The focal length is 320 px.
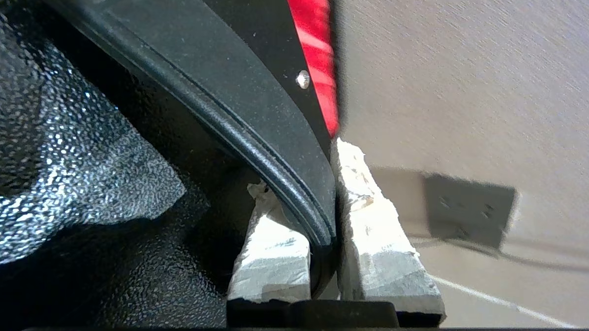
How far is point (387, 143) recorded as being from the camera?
1.111ft

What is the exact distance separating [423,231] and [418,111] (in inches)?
9.83

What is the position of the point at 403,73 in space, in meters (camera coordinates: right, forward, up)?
(0.088, 0.258, 0.074)

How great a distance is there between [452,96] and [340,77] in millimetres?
98

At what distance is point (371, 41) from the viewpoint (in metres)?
0.246

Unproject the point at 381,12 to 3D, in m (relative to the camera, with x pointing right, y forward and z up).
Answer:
(0.061, 0.226, 0.108)

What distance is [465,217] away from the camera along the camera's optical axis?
39.1 centimetres

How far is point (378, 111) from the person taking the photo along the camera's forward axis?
0.306 m

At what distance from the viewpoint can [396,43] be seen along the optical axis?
0.789ft

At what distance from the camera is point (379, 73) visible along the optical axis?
0.267m

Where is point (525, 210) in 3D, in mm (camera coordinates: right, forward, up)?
(242, 333, -47)

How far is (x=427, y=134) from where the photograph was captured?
30.2cm

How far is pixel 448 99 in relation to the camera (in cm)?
26.2

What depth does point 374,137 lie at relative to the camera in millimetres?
341
